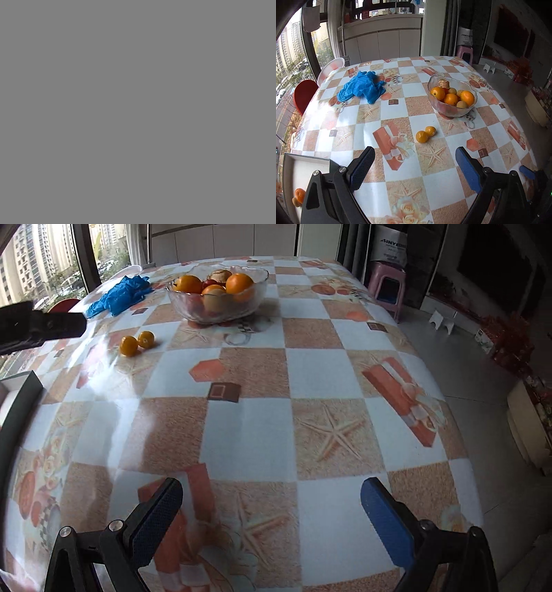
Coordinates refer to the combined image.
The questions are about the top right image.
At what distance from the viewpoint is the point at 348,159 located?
0.549 feet

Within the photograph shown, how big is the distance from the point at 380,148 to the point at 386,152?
14 millimetres

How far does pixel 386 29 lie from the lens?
3.193 ft

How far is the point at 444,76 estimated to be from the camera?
364 millimetres

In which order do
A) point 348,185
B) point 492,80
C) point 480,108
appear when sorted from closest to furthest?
1. point 348,185
2. point 480,108
3. point 492,80

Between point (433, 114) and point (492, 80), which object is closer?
point (433, 114)

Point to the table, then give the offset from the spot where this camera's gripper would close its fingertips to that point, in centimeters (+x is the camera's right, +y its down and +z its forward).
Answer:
[396, 107], offset (-4.4, -6.1, 12.4)

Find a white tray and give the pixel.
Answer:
(302, 169)

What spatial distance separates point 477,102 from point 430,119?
0.17 metres

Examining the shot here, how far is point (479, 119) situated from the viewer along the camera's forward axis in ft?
0.79

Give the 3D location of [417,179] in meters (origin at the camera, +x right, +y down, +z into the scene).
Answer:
(0.004, 0.103, 0.156)

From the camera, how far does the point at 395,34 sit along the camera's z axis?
3.446 ft

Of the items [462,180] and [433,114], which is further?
[433,114]

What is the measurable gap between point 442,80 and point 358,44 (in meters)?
1.43

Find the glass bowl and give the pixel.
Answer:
(452, 98)

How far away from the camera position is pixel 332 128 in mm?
207

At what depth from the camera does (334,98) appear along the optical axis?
274mm

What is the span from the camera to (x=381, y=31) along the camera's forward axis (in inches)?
38.53

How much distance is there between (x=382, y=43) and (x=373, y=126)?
4.578ft

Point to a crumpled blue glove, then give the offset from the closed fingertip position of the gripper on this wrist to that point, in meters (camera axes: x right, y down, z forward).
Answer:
[362, 87], offset (-0.146, -0.119, 0.131)

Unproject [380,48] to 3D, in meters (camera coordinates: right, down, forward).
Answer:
(-0.464, -0.948, 1.165)
